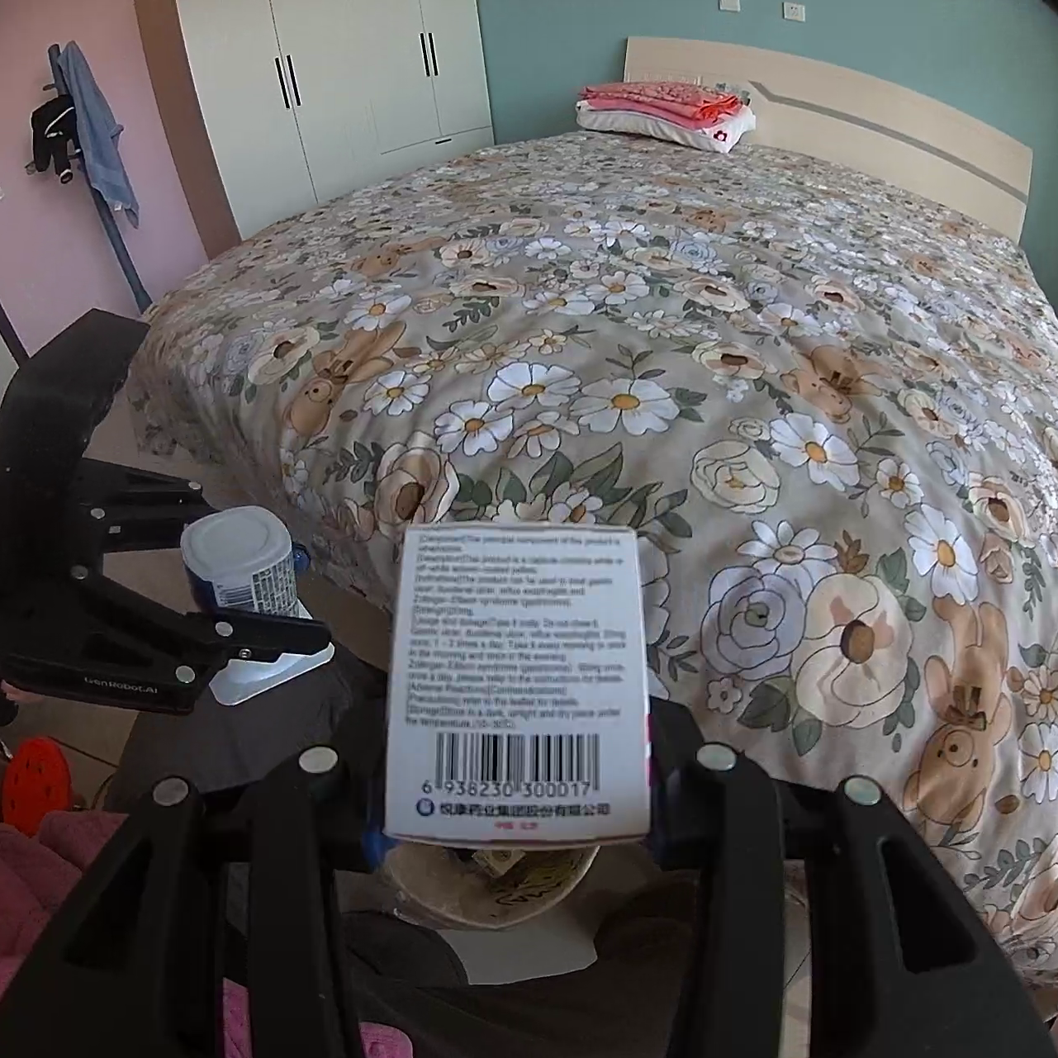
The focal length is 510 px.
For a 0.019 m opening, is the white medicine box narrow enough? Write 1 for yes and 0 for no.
0

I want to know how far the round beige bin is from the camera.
0.520 m.

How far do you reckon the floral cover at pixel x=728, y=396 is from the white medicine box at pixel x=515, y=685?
0.374 m.

